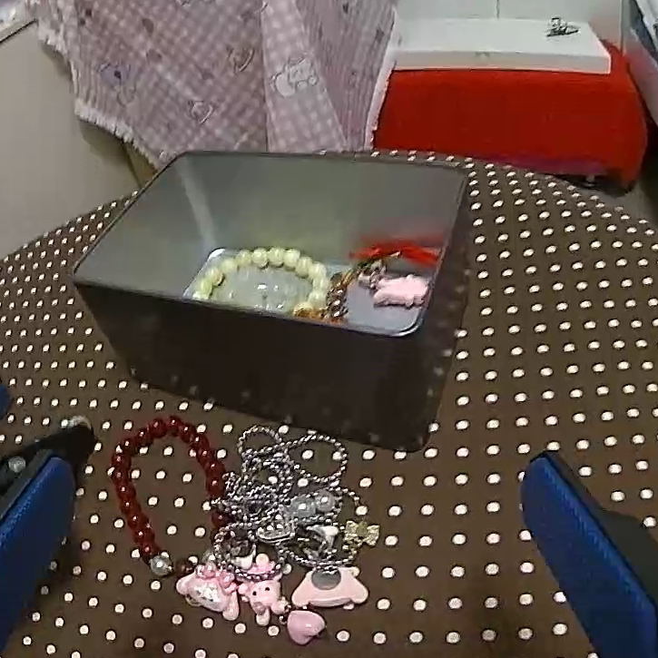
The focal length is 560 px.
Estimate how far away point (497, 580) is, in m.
0.163
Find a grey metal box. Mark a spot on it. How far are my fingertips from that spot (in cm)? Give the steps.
Where the fingertips would meet: at (300, 456), depth ≈ 12.9 cm
Grey metal box: at (366, 387), depth ≈ 18.4 cm
Forward = object depth − fingertip depth = 18.4 − 12.9 = 5.5 cm
Right of the fingertips ≈ 2.2 cm
Down from the fingertips ≈ -0.8 cm
Distance = √(forward² + right² + down²) = √(5.5² + 2.2² + (-0.8)²) = 6.0 cm
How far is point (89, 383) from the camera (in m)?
0.263
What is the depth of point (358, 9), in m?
1.152
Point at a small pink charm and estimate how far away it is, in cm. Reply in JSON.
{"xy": [345, 591], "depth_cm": 16.6}
